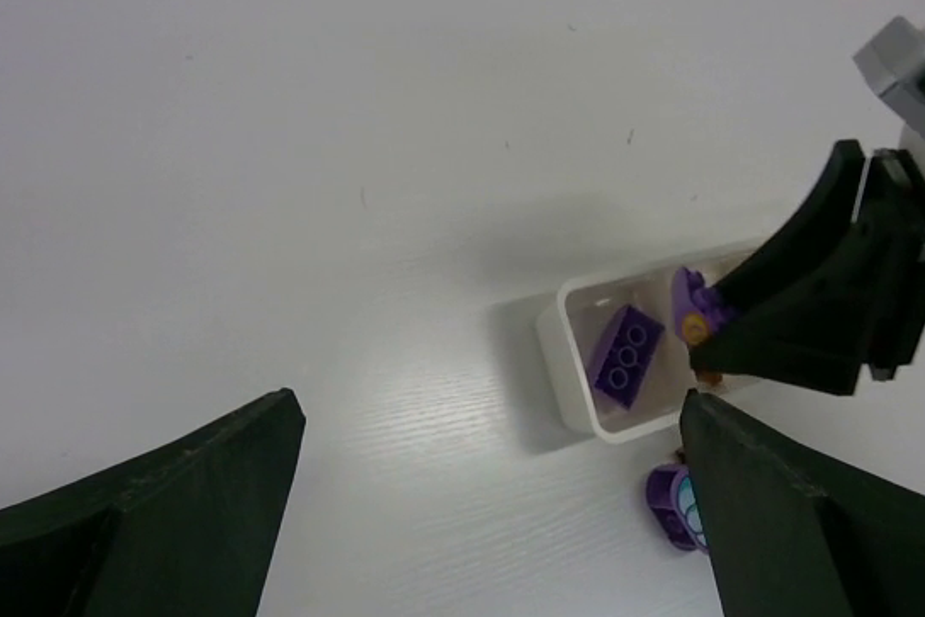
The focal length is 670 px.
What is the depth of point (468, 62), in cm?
45.7
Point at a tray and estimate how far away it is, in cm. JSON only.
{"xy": [563, 364], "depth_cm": 40.2}
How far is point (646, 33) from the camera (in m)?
0.520
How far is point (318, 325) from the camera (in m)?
0.390
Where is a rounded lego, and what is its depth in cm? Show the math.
Position in the image: (674, 500)
Edges: (662, 467), (682, 549)
Span in the image = √((682 − 662)² + (549 − 467)²) = 84 px
Physical span ≈ 5.7 cm
Distance = focal length × physical span ÷ span in the image = 670 × 5.7 ÷ 84 = 45.5 cm
